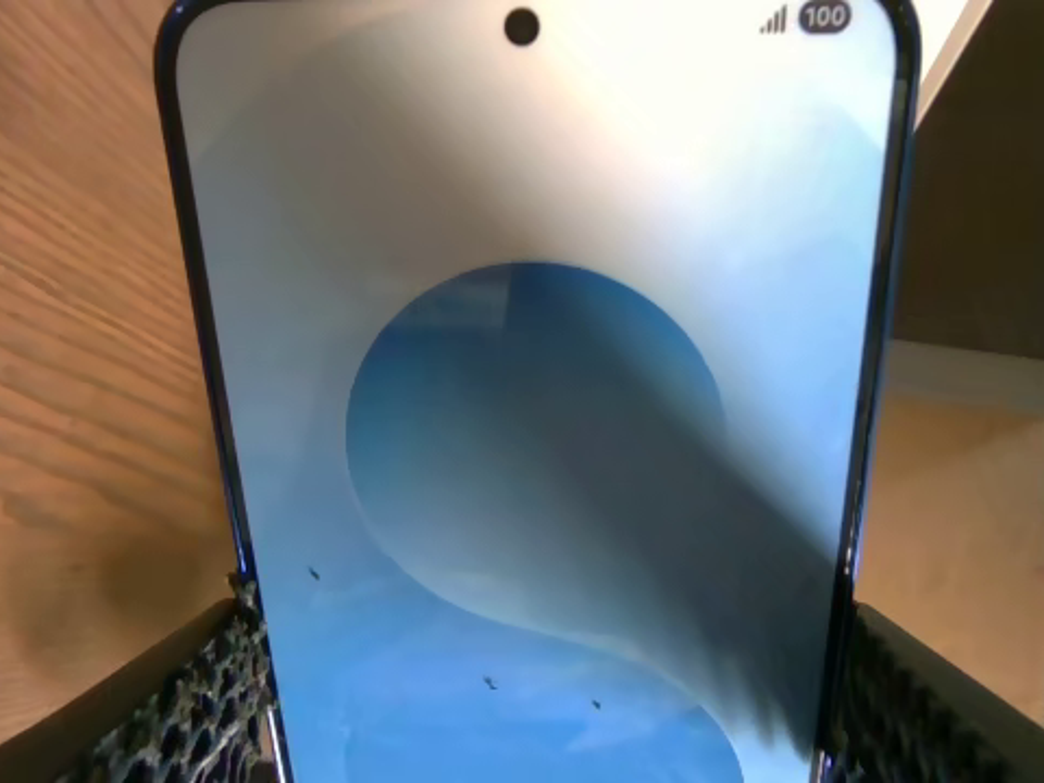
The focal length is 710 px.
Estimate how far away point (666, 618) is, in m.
0.084
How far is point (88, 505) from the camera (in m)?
0.313
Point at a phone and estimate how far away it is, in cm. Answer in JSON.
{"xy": [538, 207], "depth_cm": 7.1}
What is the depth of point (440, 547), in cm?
8.3
